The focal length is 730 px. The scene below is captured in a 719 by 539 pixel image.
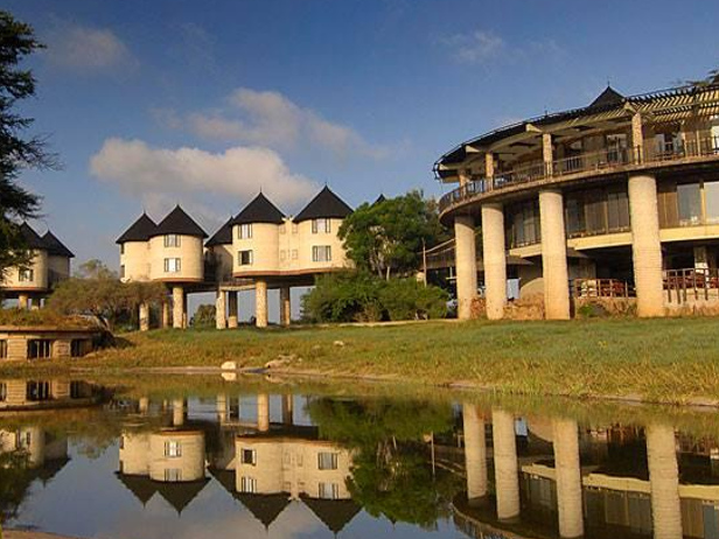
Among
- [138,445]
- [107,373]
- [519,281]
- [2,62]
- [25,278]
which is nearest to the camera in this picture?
[138,445]

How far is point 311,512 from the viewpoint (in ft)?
28.6

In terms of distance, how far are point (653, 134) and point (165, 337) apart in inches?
1238

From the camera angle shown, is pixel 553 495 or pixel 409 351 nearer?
pixel 553 495

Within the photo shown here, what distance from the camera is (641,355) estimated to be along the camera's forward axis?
2023 cm

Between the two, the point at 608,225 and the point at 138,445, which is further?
the point at 608,225

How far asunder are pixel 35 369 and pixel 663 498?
32969mm

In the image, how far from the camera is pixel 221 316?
72.8 meters

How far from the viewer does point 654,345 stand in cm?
2172

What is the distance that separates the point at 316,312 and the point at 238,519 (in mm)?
45170

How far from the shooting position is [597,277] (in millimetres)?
44076

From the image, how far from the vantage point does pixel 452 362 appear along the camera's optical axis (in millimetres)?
24925

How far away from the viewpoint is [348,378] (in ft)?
89.4

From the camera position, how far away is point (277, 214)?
66484mm

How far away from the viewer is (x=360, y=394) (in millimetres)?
21517

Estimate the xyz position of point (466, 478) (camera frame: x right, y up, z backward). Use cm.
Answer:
(147, -289, -1002)

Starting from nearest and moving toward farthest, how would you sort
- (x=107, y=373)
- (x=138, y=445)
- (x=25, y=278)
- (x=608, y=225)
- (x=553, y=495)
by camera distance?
(x=553, y=495)
(x=138, y=445)
(x=107, y=373)
(x=608, y=225)
(x=25, y=278)

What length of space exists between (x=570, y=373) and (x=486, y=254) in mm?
23393

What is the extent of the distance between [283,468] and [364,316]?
4052 centimetres

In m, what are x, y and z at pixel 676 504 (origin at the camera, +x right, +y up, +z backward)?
(3.57, -2.65, -8.20)

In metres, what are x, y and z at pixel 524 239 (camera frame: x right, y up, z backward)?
(10.10, 1.82, -44.75)

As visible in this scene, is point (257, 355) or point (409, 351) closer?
point (409, 351)

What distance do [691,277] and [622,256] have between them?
7039 millimetres
